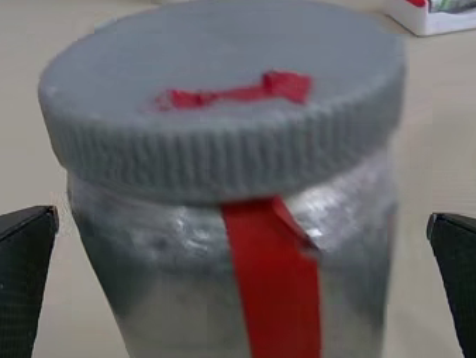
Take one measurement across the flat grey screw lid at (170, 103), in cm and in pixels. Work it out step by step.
Actual size: about 4.5 cm
Edge pixels: (43, 111), (401, 90)
Size in the image = sqrt((401 - 43)^2 + (111 - 90)^2) = 359 px
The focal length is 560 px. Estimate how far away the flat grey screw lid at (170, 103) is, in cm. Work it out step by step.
Distance from the camera = focal length * actual size / size in the image = 560 * 4.5 / 359 = 7.0 cm
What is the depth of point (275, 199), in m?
0.07
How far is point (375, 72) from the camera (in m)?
0.07
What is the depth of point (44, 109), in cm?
7.3
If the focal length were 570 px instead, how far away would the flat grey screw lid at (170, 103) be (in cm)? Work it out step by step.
Distance from the camera = focal length * actual size / size in the image = 570 * 4.5 / 359 = 7.1 cm
